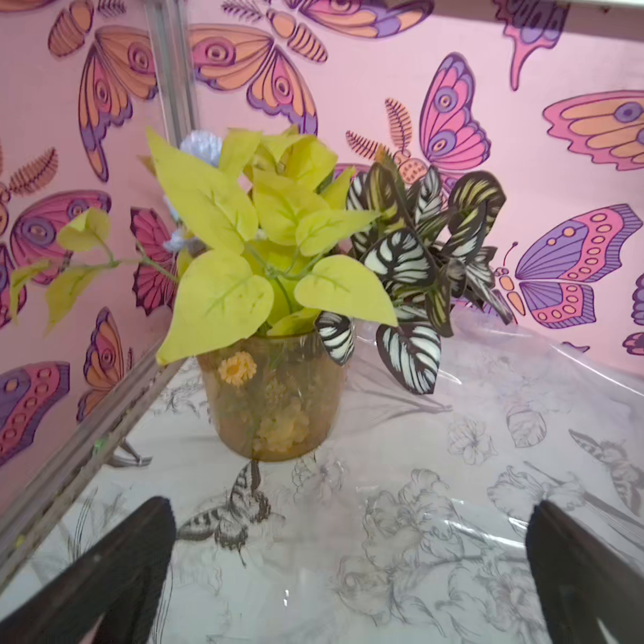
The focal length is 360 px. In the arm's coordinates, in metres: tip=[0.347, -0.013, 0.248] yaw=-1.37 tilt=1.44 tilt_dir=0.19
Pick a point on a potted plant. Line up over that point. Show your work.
Potted plant: at (272, 401)
Where the gripper would land: below the image
Gap right in the image ≈ -0.057 m
Gap up in the image ≈ 0.172 m
Image right, in the arm's axes = (cos(yaw), sin(yaw)) = (cos(-1.37), sin(-1.37)) = (0.199, -0.980)
Image up, in the arm's axes = (-sin(yaw), cos(yaw)) = (0.980, 0.199)
Move = gap right · image right + gap up · image up = -0.057 · (0.199, -0.980) + 0.172 · (0.980, 0.199) = (0.157, 0.090) m
New position = tip + move = (0.347, -0.013) + (0.157, 0.090) = (0.504, 0.077) m
Length of the move = √(0.157² + 0.090²) = 0.181 m
Lined up already (within 0.02 m)? 0.181 ≥ 0.02, so no
